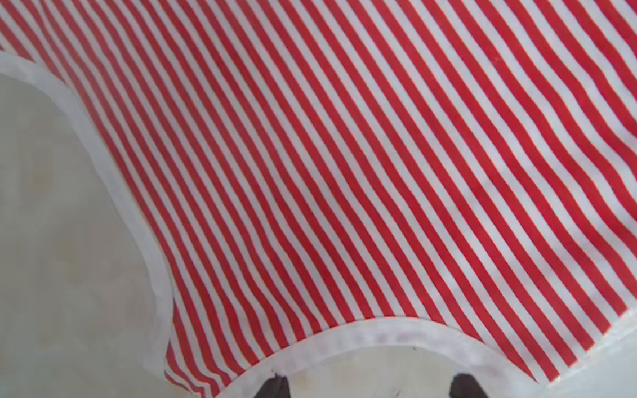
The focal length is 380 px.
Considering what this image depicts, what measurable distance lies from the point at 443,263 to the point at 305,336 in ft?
0.27

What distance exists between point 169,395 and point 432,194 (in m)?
0.19

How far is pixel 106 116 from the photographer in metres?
0.24

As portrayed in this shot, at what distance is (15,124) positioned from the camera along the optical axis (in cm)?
26.8

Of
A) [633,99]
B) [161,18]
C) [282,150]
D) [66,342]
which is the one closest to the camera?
[633,99]

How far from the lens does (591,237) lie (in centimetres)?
15.4

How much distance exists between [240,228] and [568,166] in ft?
0.55

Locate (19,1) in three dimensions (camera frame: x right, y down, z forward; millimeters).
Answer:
(-189, -118, 263)

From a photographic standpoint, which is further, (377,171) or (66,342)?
(66,342)

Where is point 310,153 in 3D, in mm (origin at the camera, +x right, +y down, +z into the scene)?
(-3, -22, 198)

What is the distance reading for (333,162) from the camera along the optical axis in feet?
0.64

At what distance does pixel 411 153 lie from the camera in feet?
0.59

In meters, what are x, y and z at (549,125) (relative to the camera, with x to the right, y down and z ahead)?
(0.104, -0.031, 0.158)

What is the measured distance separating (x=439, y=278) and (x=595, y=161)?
0.09m

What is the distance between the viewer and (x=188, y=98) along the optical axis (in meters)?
0.22

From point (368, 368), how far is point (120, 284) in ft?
0.51

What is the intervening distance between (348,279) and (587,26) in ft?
0.51

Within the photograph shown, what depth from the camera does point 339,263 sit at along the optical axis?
19.6 centimetres

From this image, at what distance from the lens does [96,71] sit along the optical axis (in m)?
0.24

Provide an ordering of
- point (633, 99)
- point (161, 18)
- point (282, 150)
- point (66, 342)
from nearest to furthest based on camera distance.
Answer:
point (633, 99), point (282, 150), point (161, 18), point (66, 342)

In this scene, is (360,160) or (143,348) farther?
(143,348)

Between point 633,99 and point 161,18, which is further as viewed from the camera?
point 161,18

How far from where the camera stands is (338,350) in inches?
7.80
